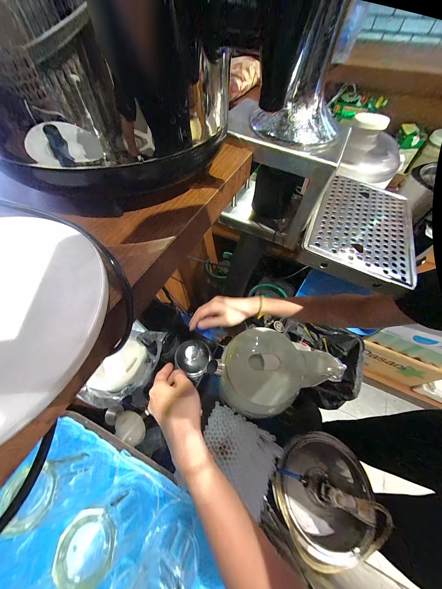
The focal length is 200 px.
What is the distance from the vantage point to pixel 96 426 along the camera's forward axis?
1.209 ft

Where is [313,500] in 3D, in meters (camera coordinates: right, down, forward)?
(0.246, 0.547, 0.532)

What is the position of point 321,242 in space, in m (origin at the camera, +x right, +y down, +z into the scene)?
(0.147, -0.076, 0.291)

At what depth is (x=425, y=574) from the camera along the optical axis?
16.80 inches

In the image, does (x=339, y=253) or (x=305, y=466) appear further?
(x=305, y=466)

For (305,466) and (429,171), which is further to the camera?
(305,466)

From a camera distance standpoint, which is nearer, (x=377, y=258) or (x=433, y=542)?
(x=377, y=258)

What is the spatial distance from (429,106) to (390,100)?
128mm

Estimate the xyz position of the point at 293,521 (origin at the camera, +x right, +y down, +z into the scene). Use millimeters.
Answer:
(176, 550, 486)

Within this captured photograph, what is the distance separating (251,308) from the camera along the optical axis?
41.7cm

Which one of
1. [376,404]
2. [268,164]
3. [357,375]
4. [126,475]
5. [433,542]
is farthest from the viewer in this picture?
[376,404]

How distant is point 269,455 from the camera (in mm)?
310

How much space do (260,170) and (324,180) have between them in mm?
89

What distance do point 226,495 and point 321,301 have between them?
339mm

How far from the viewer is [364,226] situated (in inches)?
12.71

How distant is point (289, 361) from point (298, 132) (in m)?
0.324

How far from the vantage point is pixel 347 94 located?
25.72 inches

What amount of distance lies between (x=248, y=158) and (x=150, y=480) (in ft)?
1.697

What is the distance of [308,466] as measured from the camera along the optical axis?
1.805 ft

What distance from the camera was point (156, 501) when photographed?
1.056 ft

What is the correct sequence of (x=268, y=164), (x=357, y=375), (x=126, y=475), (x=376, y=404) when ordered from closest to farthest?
1. (x=268, y=164)
2. (x=126, y=475)
3. (x=357, y=375)
4. (x=376, y=404)

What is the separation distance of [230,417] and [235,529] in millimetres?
164

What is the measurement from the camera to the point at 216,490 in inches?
7.16
